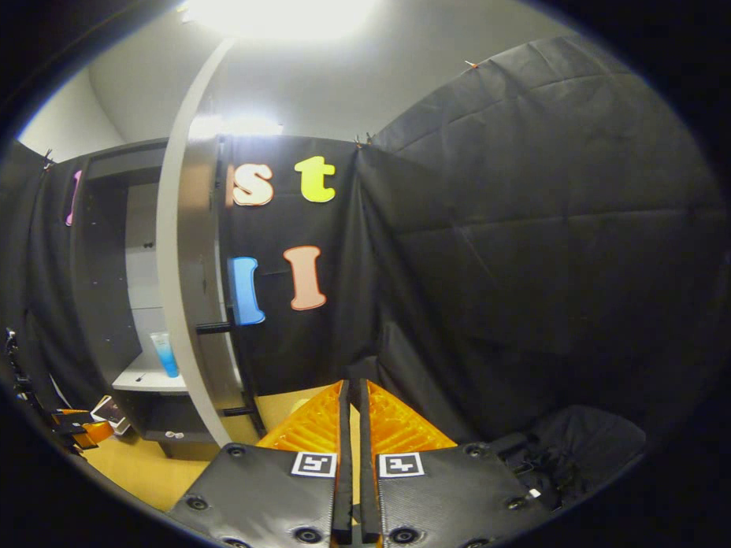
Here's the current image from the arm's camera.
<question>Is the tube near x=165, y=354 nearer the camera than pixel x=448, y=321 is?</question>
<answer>Yes</answer>
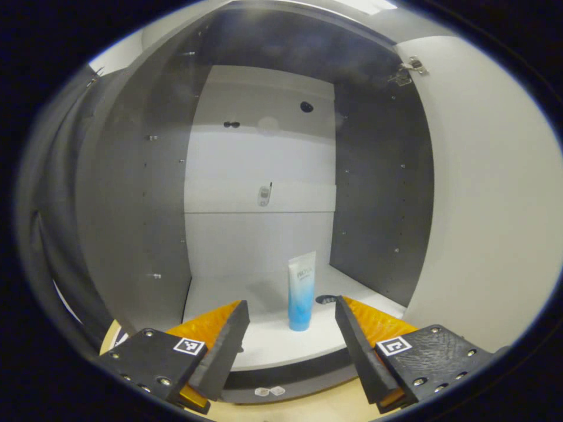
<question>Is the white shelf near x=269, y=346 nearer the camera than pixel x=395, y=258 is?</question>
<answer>Yes</answer>
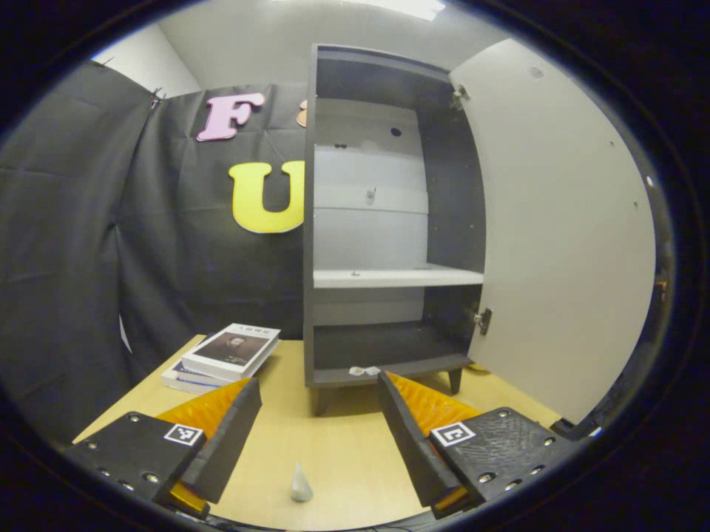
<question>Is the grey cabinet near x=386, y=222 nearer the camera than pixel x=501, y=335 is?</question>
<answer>No</answer>
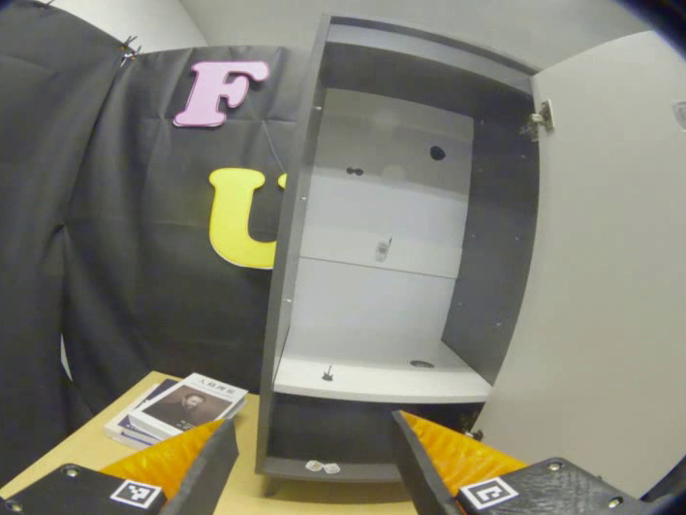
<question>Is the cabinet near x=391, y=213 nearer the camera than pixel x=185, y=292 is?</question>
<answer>Yes</answer>
